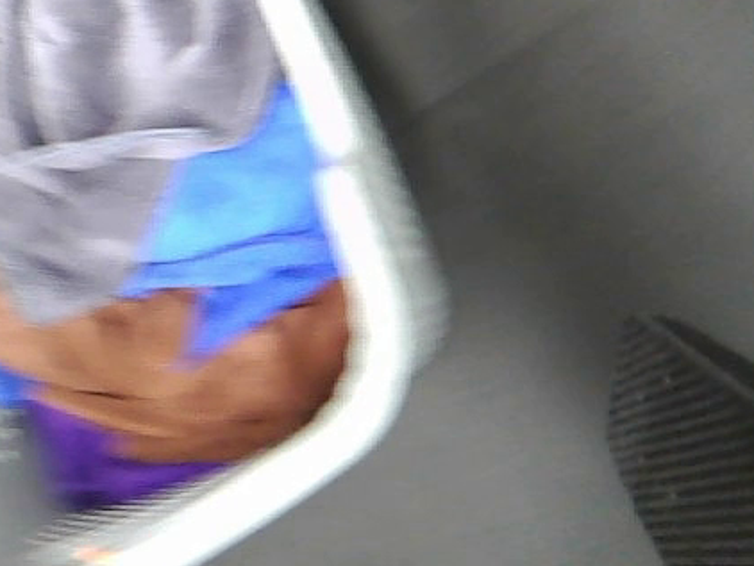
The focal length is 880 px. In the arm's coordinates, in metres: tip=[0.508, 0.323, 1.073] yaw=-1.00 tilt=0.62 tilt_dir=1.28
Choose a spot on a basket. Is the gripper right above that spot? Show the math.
Basket: pixel (383, 284)
Going straight down, the gripper lands at: (543, 285)
Error right in the image ≈ -0.024 m
Error up in the image ≈ 0.007 m
Image right, in the arm's axes = (cos(yaw), sin(yaw)) = (cos(-1.00), sin(-1.00)) = (0.540, -0.841)
Image up, in the arm's axes = (-sin(yaw), cos(yaw)) = (0.841, 0.540)
Move = error right × image right + error up × image up = -0.024 × (0.540, -0.841) + 0.007 × (0.841, 0.540) = (-0.007, 0.024) m
Goal = tip + move = (0.508, 0.323) + (-0.007, 0.024) = (0.501, 0.347) m
Length of the move = √((-0.007)² + 0.024²) = 0.025 m
Lined up (within 0.02 m)? 0.025 ≥ 0.02, so no
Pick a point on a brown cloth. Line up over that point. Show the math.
Brown cloth: pixel (161, 375)
Going straight down, the gripper lands at: (543, 285)
Error right in the image ≈ -0.164 m
Error up in the image ≈ -0.044 m
Image right, in the arm's axes = (cos(yaw), sin(yaw)) = (cos(-1.00), sin(-1.00)) = (0.540, -0.841)
Image up, in the arm's axes = (-sin(yaw), cos(yaw)) = (0.841, 0.540)
Move = error right × image right + error up × image up = -0.164 × (0.540, -0.841) + (-0.044) × (0.841, 0.540) = (-0.126, 0.114) m
Goal = tip + move = (0.508, 0.323) + (-0.126, 0.114) = (0.382, 0.437) m
Length of the move = √((-0.126)² + 0.114²) = 0.170 m
Lined up before moving (within 0.02 m)? 0.170 ≥ 0.02, so no
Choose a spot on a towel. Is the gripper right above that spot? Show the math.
Towel: pixel (79, 70)
Going straight down, the gripper lands at: (543, 285)
Error right in the image ≈ -0.216 m
Error up in the image ≈ 0.104 m
Image right, in the arm's axes = (cos(yaw), sin(yaw)) = (cos(-1.00), sin(-1.00)) = (0.540, -0.841)
Image up, in the arm's axes = (-sin(yaw), cos(yaw)) = (0.841, 0.540)
Move = error right × image right + error up × image up = -0.216 × (0.540, -0.841) + 0.104 × (0.841, 0.540) = (-0.029, 0.238) m
Goal = tip + move = (0.508, 0.323) + (-0.029, 0.238) = (0.479, 0.561) m
Length of the move = √((-0.029)² + 0.238²) = 0.240 m
Lined up (within 0.02 m)? 0.240 ≥ 0.02, so no
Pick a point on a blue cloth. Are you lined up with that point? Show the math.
Blue cloth: pixel (240, 204)
Going straight down, the gripper lands at: (543, 285)
Error right in the image ≈ -0.133 m
Error up in the image ≈ 0.037 m
Image right, in the arm's axes = (cos(yaw), sin(yaw)) = (cos(-1.00), sin(-1.00)) = (0.540, -0.841)
Image up, in the arm's axes = (-sin(yaw), cos(yaw)) = (0.841, 0.540)
Move = error right × image right + error up × image up = -0.133 × (0.540, -0.841) + 0.037 × (0.841, 0.540) = (-0.041, 0.132) m
Goal = tip + move = (0.508, 0.323) + (-0.041, 0.132) = (0.467, 0.455) m
Length of the move = √((-0.041)² + 0.132²) = 0.138 m
Lined up (within 0.02 m)? 0.138 ≥ 0.02, so no
